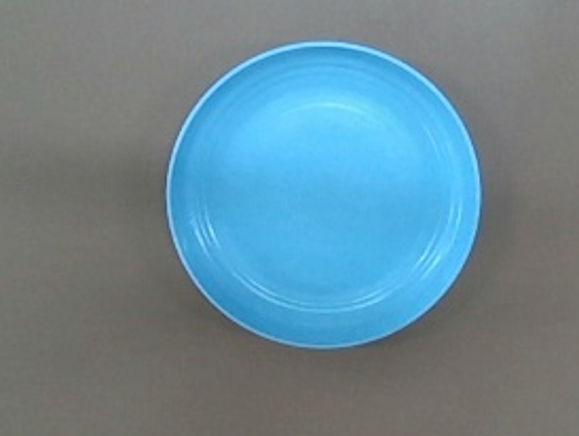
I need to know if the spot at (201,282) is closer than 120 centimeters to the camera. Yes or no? Yes.
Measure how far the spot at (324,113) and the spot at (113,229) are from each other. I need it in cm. Around 15.9 centimeters.
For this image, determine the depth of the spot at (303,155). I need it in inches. Around 20.8 inches.
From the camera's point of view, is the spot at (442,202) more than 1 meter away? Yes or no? No.
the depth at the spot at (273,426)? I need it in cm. Around 57.9 centimeters.
